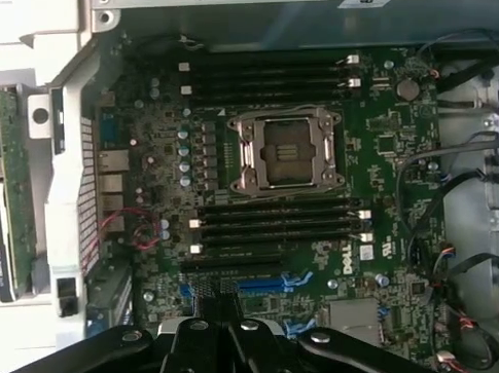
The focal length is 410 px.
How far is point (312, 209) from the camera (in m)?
0.359
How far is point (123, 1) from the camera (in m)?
0.212
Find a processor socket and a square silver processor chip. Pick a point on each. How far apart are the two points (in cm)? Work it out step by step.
Processor socket: at (288, 145), depth: about 35.9 cm
Square silver processor chip: at (354, 318), depth: about 35.3 cm
Difference in the image plane: about 16.2 cm
Depth difference = 35.9 - 35.3 = 0.6 cm
Straight-line distance = sqrt(difference in the image plane^2 + depth difference^2) = sqrt(16.2^2 + 0.6^2) = 16.2 cm
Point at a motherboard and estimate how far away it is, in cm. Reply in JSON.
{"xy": [247, 166], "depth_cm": 35.6}
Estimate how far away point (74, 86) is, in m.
0.225
